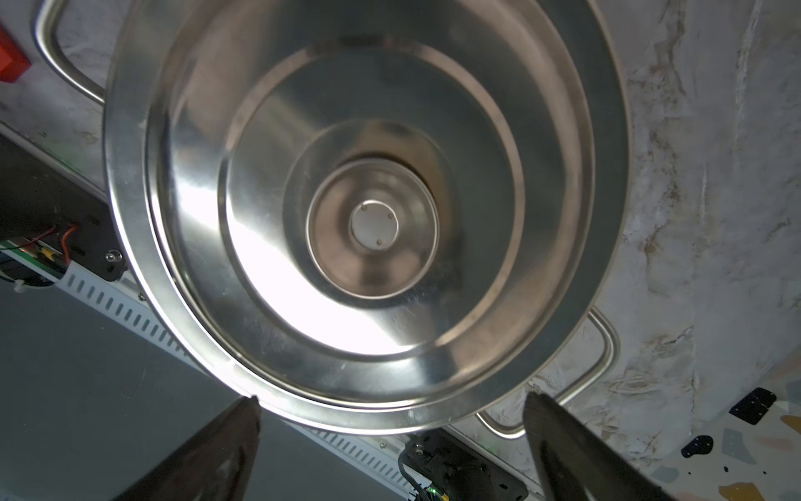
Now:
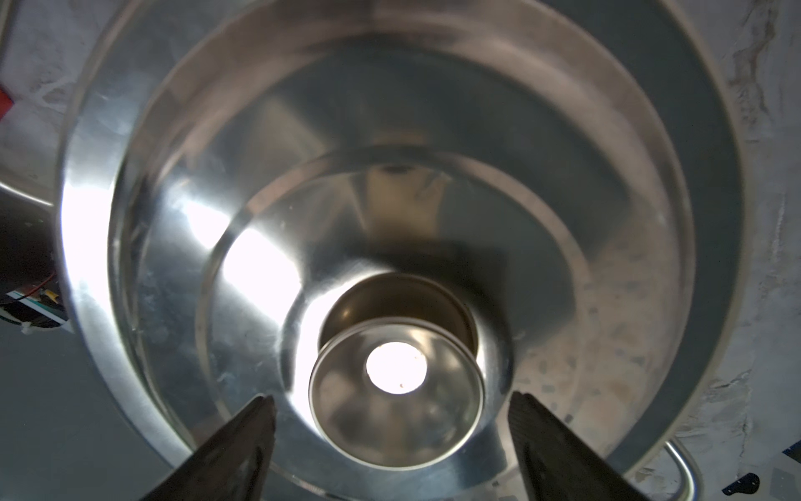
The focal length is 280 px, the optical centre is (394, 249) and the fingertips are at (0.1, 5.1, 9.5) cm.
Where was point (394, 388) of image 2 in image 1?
[372, 244]
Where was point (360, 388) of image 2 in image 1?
[346, 239]
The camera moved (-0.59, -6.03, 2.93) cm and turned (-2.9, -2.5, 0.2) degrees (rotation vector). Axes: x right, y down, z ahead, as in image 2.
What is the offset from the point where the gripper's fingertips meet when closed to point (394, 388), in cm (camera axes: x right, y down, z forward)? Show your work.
Match in image 1: (372, 244)
Lens distortion: small
Without the rotation = (372, 244) rotated by (2.9, 2.5, -0.2) degrees = (384, 230)
Shift in y = 230 - 388 = -158 px
Pixels from centre = 230 - 249 = -19 px
Depth = (focal length × move down - pixels from centre × move ahead) / shift = (280 × (-6.03) - (-19) × 2.93) / (-158) = (-1688.4 - (-55.67)) / (-158) = -1632.73 / (-158) = 10.3 cm
Right of the camera ≈ 0.0 cm
Down from the camera ≈ 4.8 cm
Offset = (right, down, depth) - fingertips = (0.0, 4.8, 10.3) - (0.1, 5.1, 9.5) = (-0.1, -0.3, 0.8) cm
Between the fingers? maybe
